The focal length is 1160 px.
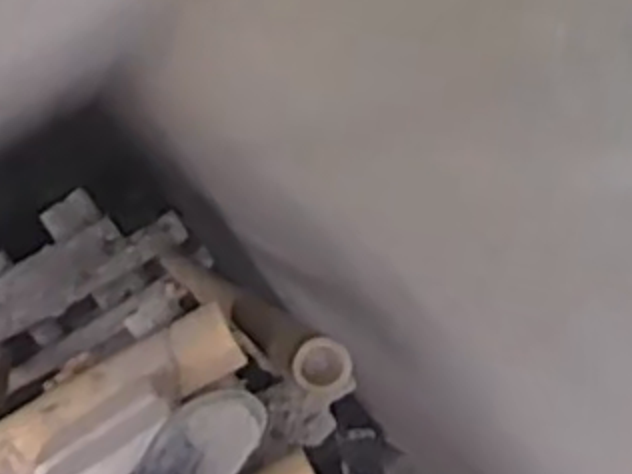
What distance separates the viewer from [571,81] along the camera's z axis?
2.210ft

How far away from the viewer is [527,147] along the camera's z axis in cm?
81.4

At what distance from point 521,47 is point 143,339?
99.9cm

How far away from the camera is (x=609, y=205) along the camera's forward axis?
766 millimetres

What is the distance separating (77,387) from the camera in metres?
1.569

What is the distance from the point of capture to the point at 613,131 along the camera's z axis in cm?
67.3

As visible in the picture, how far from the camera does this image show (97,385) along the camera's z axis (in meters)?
1.564

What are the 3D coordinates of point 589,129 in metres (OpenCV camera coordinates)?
(0.157, -0.063, 0.700)

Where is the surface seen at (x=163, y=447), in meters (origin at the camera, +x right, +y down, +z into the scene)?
(-0.179, 0.244, 1.342)

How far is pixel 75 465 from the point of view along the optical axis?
1413 mm

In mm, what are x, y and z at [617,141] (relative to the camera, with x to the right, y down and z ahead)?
(167, -54, 677)

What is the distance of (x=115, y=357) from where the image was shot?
1586 millimetres

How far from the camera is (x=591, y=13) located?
615 millimetres

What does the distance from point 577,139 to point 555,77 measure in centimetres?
5.3
